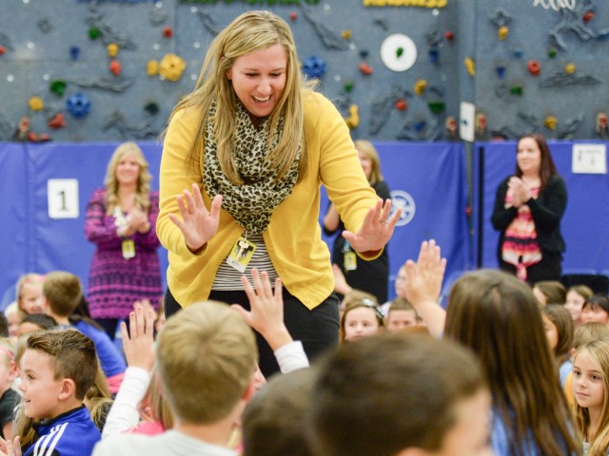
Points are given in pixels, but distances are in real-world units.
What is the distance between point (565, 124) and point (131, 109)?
3.76 meters

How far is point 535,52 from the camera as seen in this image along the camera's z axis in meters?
14.1

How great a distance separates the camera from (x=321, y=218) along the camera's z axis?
13204 millimetres

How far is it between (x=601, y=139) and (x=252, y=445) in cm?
1148

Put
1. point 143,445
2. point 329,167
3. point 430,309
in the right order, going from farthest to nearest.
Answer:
1. point 329,167
2. point 430,309
3. point 143,445

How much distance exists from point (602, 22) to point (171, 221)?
990 cm

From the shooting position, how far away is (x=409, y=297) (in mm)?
4328

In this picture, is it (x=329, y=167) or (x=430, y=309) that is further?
(x=329, y=167)

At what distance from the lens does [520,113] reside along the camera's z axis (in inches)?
559

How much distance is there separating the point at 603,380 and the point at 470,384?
363cm

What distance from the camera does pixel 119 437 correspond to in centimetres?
337

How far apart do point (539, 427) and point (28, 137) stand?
1084cm

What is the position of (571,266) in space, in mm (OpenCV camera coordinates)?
(2229, 322, 13822)

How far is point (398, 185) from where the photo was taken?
13823mm

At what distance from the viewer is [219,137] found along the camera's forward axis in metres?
4.83

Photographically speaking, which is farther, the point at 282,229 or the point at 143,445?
the point at 282,229

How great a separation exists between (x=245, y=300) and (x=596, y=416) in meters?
1.66

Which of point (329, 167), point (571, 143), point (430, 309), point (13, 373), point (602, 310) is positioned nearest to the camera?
point (430, 309)

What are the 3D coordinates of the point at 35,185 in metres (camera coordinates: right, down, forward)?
(-2.13, -0.34, 13.11)

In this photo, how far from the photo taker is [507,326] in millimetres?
3718

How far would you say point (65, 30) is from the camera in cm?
1413

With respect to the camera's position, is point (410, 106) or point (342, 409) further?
point (410, 106)

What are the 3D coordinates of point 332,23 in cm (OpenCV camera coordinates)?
(25, -180, 1455)
